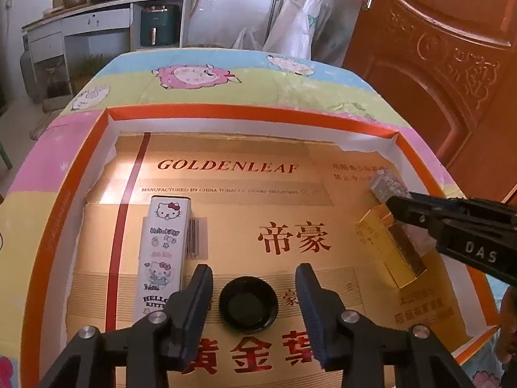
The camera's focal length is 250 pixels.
Planning a pinch grasp on the small black round dish: how wide is it?
About 0.029 m.

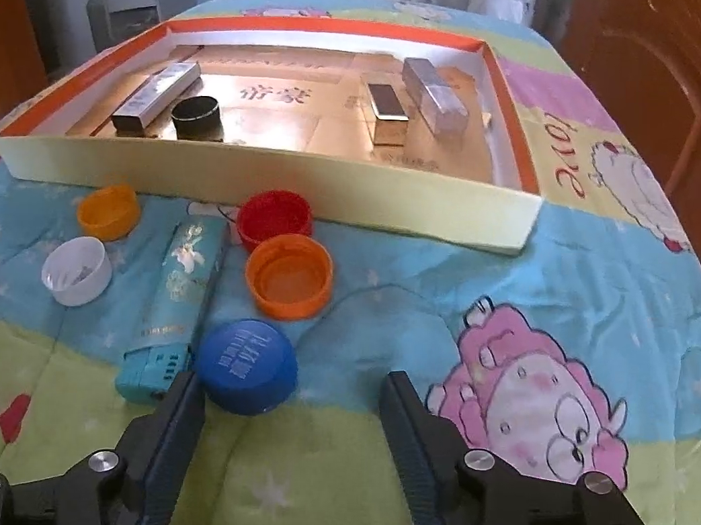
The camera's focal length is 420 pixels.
Planning a pinch grasp on the orange cap at x=290, y=275: how wide is it?
About 0.030 m.

